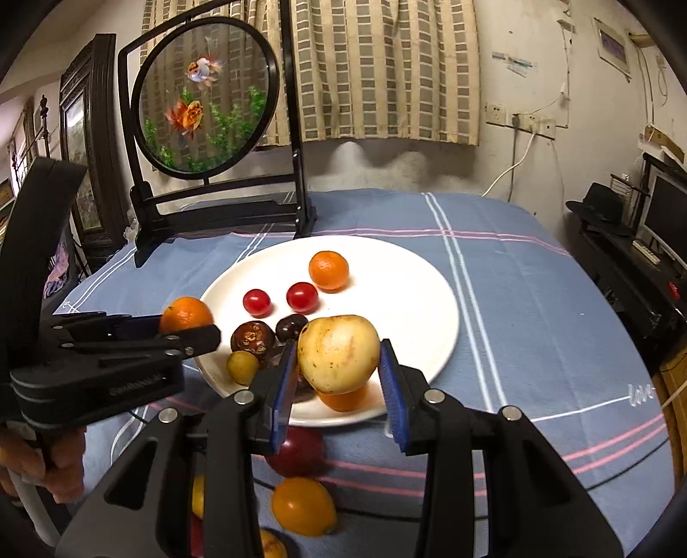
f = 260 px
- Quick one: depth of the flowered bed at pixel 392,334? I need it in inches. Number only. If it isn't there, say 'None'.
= None
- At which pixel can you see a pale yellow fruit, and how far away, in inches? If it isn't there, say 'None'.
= 337,353, 4.3 in
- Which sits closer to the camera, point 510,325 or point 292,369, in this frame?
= point 292,369
